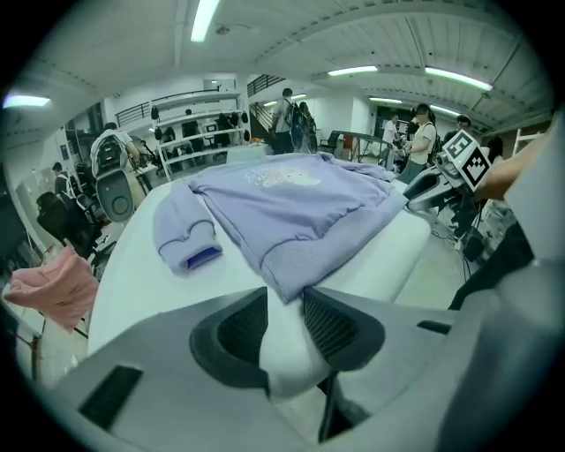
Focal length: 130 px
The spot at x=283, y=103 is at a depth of 2089 millimetres.
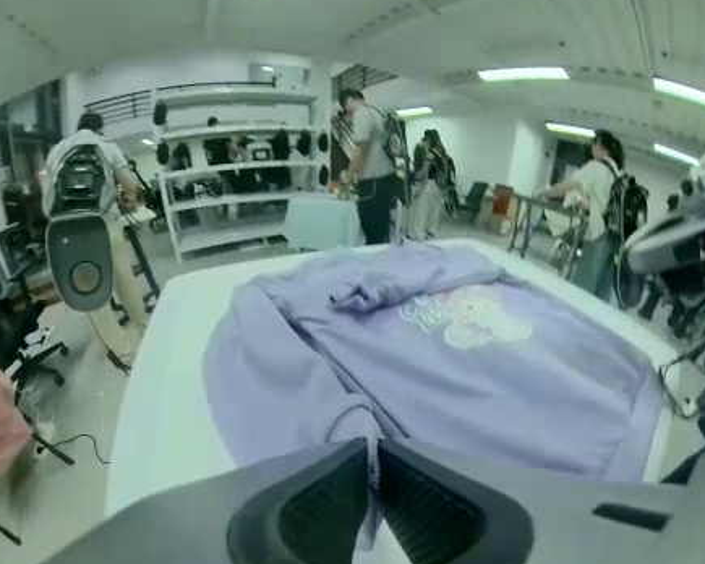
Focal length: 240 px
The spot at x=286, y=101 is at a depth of 2850 millimetres.
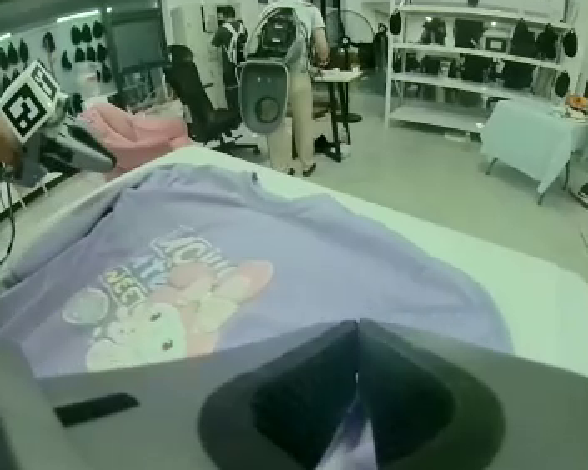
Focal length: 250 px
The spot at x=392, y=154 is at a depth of 2191 millimetres.
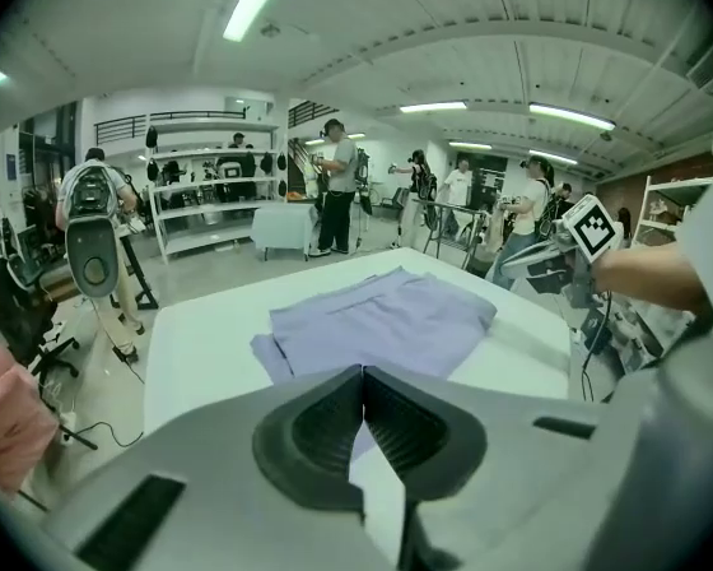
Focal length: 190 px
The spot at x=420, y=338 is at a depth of 310 millimetres.
